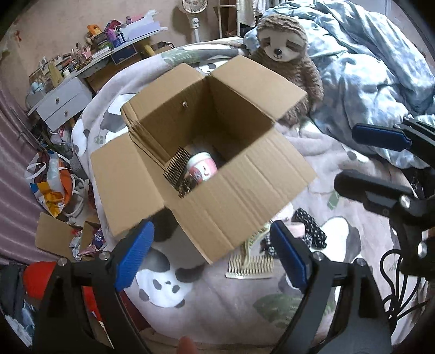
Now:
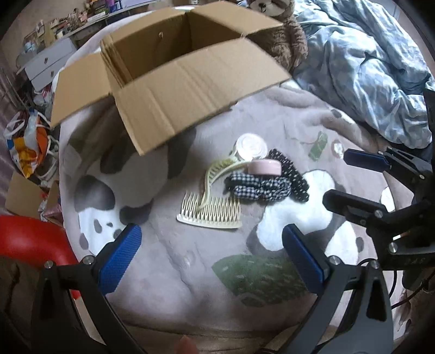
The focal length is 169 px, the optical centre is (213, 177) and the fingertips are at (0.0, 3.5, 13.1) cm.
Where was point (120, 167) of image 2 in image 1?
[168, 235]
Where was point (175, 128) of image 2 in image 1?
[233, 244]
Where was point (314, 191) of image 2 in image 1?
[331, 237]
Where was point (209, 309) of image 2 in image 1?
[251, 333]
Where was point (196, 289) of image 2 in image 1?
[241, 321]
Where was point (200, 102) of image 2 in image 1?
[248, 220]
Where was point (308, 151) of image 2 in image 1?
[327, 200]
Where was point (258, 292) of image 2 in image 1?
[287, 318]
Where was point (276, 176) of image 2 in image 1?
[301, 236]
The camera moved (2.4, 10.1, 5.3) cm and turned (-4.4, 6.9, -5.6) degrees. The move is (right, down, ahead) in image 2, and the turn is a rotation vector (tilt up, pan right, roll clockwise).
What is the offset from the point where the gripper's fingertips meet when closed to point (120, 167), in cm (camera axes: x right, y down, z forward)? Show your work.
In image 1: (168, 235)
Lens distortion: too large to triangulate
Estimated depth: about 26.6 cm
Right of the camera: about -16.5 cm
Down from the camera: about -1.8 cm
From the fingertips = (right, down, depth) - fingertips = (-16.5, -1.8, 26.6) - (0.0, 3.5, 13.1) = (-16.5, -5.3, 13.5) cm
Would closing now pinch that exact spot? no
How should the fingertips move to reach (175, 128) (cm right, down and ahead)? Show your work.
In image 1: (233, 244)
Lens distortion: too large to triangulate
Estimated depth: about 12.7 cm
Right of the camera: about -3.0 cm
Down from the camera: about -3.9 cm
From the fingertips = (right, down, depth) - fingertips = (-3.0, -3.9, 12.7) - (0.0, 3.5, 13.1) = (-3.0, -7.4, -0.4) cm
Would closing now pinch that exact spot? no
